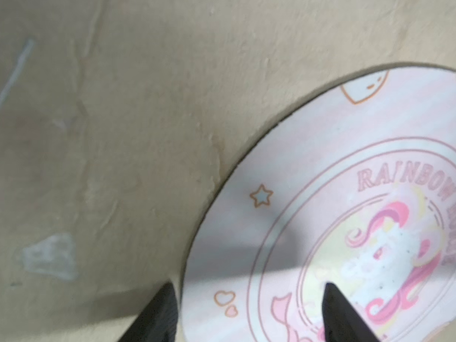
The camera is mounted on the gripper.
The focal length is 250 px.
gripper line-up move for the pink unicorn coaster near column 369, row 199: Right by 4 centimeters and up by 3 centimeters.
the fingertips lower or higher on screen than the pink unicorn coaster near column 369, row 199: Lower.
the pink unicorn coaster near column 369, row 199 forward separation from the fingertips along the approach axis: 2 centimeters.
